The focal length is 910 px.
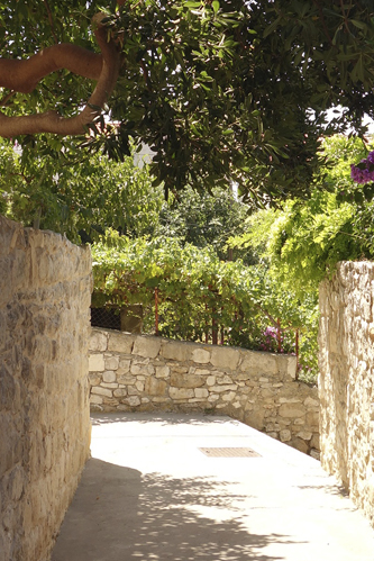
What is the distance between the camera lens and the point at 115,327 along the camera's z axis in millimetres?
16361

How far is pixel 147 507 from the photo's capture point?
324 inches

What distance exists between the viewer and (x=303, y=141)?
593 cm

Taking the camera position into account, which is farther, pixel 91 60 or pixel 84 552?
pixel 84 552

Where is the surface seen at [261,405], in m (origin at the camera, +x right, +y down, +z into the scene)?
(1.26, 2.06, 15.68)

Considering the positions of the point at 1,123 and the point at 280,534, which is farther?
the point at 280,534

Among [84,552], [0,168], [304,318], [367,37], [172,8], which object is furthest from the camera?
[304,318]

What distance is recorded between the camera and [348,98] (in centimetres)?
567

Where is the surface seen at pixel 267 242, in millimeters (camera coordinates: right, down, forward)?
(866, -413, 9762)

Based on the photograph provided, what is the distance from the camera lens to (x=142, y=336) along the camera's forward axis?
15506 millimetres

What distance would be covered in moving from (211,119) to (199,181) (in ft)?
1.49

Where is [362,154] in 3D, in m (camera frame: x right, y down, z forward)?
(1.24, -0.89, 6.37)

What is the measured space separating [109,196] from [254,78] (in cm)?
683

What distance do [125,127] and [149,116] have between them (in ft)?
0.54

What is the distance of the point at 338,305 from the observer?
886 cm

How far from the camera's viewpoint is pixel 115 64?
526cm

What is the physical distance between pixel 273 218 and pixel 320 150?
3.60 m

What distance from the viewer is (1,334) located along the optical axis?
4.56 meters

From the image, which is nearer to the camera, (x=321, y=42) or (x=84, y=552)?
(x=321, y=42)

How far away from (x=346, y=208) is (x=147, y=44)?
4.01 metres

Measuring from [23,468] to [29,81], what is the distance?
232cm

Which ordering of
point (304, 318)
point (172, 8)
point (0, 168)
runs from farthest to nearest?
point (304, 318)
point (0, 168)
point (172, 8)

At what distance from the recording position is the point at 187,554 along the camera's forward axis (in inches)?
264
